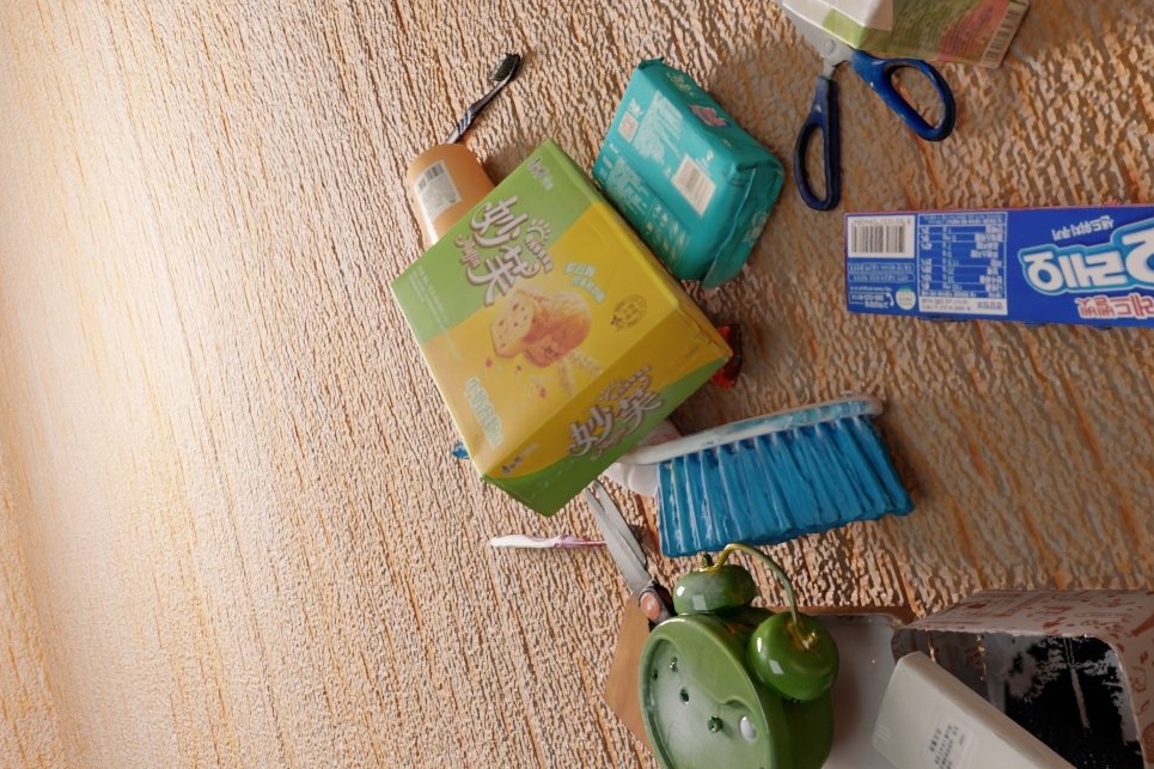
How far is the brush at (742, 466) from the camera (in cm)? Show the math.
Edge pixels: (604, 475), (880, 413)
True size across the view: about 17.7 cm
Size in pixels = sqrt((880 - 604)^2 + (475 - 413)^2) = 283 px
Focal length: about 1100 px
Depth = focal length * true size / size in pixels = 1100 * 17.7 / 283 = 68.8 cm
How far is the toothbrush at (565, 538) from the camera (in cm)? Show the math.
Edge pixels: (489, 543), (638, 535)
True size across the view: about 11.8 cm
Size in pixels = sqrt((638 - 489)^2 + (543 - 535)^2) = 149 px
Depth = focal length * true size / size in pixels = 1100 * 11.8 / 149 = 87.1 cm
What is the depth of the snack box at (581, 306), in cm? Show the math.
Edge pixels: (447, 224), (636, 444)
True size across the view: about 18.7 cm
Size in pixels = sqrt((636 - 447)^2 + (444 - 224)^2) = 290 px
Depth = focal length * true size / size in pixels = 1100 * 18.7 / 290 = 70.9 cm
